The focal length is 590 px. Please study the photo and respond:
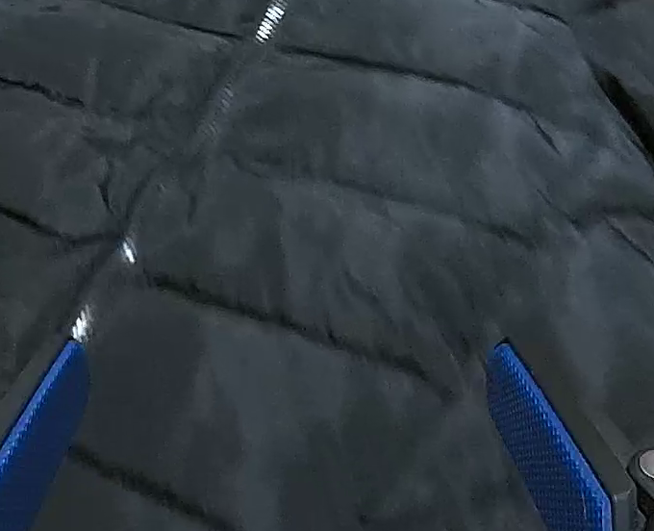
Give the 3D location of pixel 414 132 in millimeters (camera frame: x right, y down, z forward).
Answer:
(41, -61, 268)

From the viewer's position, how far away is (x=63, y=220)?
23.5cm

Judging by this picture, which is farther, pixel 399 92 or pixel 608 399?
pixel 399 92

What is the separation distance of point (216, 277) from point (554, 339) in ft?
0.43

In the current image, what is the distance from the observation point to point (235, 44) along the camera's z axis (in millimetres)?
298

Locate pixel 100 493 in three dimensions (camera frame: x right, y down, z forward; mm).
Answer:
(-75, 81, 182)

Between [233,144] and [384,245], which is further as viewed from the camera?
[233,144]

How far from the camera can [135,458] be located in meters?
0.19

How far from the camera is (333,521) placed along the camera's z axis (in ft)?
0.60

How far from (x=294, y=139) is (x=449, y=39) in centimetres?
10.9

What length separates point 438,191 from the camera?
0.826 feet

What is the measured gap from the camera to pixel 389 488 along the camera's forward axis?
0.19 meters

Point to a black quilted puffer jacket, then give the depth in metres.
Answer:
(289,139), 0.266 metres

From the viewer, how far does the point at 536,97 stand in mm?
283

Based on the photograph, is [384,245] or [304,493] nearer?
[304,493]

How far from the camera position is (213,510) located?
0.18 meters

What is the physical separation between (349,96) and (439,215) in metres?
0.08

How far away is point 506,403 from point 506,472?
0.303 ft
